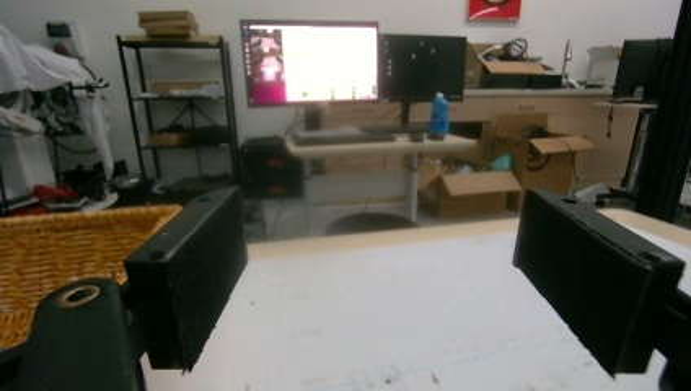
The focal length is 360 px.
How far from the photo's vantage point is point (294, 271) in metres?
0.384

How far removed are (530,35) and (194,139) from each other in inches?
114.21

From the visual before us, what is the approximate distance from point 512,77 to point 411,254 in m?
2.615

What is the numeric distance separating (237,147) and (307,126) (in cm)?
123.2

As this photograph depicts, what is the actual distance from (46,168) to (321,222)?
1.899 m

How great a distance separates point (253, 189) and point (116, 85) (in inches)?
54.37

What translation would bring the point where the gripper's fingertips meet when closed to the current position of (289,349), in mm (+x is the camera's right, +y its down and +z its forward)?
(-53, 109, 155)

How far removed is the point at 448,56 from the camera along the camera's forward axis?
5.697 feet

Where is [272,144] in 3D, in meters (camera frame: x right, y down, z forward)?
(-0.559, -0.398, 2.704)

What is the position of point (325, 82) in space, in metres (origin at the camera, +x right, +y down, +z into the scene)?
(-0.096, -0.515, 1.598)

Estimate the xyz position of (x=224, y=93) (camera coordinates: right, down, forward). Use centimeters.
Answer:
(-91.6, -77.1, 264.9)

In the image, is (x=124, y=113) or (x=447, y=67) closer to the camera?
(x=447, y=67)

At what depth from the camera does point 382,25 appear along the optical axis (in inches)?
110.81

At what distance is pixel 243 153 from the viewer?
8.680 ft

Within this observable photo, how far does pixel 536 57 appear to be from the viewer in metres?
2.888

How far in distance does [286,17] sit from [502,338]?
9.563 ft

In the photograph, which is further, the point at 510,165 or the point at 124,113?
the point at 124,113

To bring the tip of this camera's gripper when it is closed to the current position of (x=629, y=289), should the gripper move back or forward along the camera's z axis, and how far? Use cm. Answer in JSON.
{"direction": "back", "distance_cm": 4.8}

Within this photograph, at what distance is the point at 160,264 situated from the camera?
0.064 meters

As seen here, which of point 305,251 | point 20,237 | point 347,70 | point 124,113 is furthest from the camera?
point 124,113

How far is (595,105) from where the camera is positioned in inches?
95.68

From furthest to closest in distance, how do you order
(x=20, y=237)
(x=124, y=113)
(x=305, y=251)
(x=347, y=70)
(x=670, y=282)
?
(x=124, y=113), (x=347, y=70), (x=305, y=251), (x=20, y=237), (x=670, y=282)

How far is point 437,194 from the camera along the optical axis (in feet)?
7.443

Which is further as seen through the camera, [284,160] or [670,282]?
[284,160]

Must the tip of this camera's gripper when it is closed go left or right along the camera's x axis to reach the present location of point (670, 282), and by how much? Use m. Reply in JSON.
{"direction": "right", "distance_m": 0.048}

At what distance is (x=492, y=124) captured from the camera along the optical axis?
257.4 centimetres

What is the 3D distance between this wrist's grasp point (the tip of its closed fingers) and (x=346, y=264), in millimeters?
291
